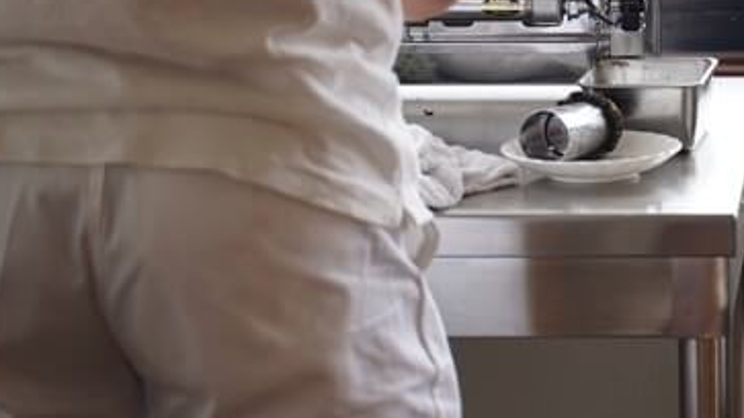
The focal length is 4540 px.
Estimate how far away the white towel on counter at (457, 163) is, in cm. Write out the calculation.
Edge pixels: (417, 167), (516, 167)
Physical span ≈ 7.9 cm
Span in the image = 516 - 417 = 99 px
Distance = focal length · physical span / span in the image = 4540 · 7.9 / 99 = 362.3 cm
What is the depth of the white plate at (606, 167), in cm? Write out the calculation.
Edge pixels: (504, 157), (682, 145)
Physical span ≈ 14.4 cm
Span in the image = √((682 - 504)² + (157 - 145)²) = 178 px
Distance = focal length · physical span / span in the image = 4540 · 14.4 / 178 = 367.3 cm
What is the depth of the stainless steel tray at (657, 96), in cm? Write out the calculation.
Edge pixels: (579, 80), (712, 80)
Physical span ≈ 11.0 cm
Span in the image = 712 - 579 = 133 px
Distance = focal length · physical span / span in the image = 4540 · 11.0 / 133 = 375.5 cm
